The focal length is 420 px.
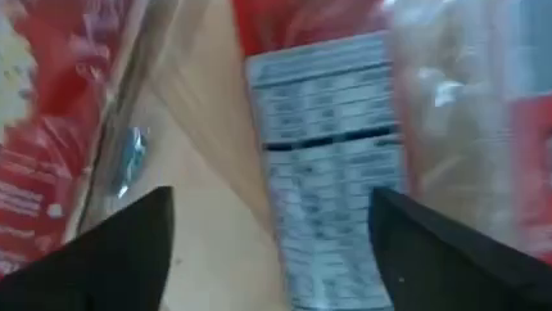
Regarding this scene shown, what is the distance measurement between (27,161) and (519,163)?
0.454 ft

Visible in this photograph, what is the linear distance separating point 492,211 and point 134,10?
117 millimetres

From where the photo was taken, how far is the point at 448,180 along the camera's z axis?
0.411 ft

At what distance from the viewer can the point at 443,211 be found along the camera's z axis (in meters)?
0.13

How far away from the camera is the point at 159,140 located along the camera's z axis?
0.12m

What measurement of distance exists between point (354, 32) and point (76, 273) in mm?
91

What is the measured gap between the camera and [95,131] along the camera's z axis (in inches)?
4.38

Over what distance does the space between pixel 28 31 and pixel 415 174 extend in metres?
0.12

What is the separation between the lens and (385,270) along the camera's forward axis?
3.95 inches

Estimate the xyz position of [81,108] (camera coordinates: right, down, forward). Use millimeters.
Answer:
(-54, -13, 110)

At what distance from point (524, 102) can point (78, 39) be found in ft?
0.41

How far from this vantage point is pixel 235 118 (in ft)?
0.40

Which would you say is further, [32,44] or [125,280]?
[32,44]

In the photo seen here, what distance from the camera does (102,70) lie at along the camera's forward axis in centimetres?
11.0

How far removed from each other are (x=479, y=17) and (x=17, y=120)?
0.427ft

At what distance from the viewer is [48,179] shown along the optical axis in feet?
0.36

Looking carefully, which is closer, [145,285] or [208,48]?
[145,285]

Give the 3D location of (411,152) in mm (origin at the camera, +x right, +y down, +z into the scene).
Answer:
(38, -1, 122)

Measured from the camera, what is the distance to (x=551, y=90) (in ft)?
0.39

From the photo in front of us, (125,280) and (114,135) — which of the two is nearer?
(125,280)

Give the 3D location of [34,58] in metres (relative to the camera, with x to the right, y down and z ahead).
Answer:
(-0.067, -0.027, 0.107)
